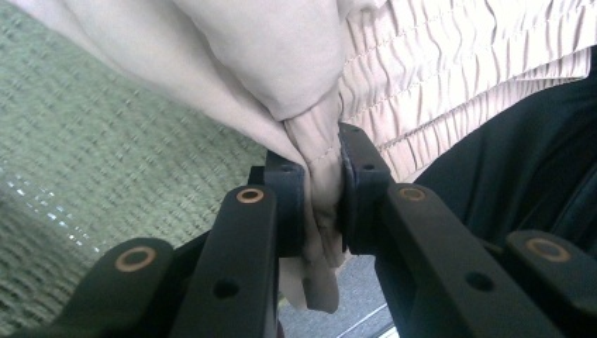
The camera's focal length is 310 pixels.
Figure out whether the spot at 30,109 or the spot at 486,197 is nearer the camera.
The spot at 30,109.
Quick one: the spot at 296,218 or the spot at 479,202, which is farther out from the camera?
The spot at 479,202.
So how far away from us is the spot at 240,176 in this picture?
28.8 cm.
How far is the spot at 244,234 located from the spot at 14,66?
30.8 cm.
Who's farther from the camera here, the spot at 14,66 or the spot at 244,234?
The spot at 14,66.
Can you estimate how far the spot at 240,176 is from the spot at 479,202?
29.7 cm.
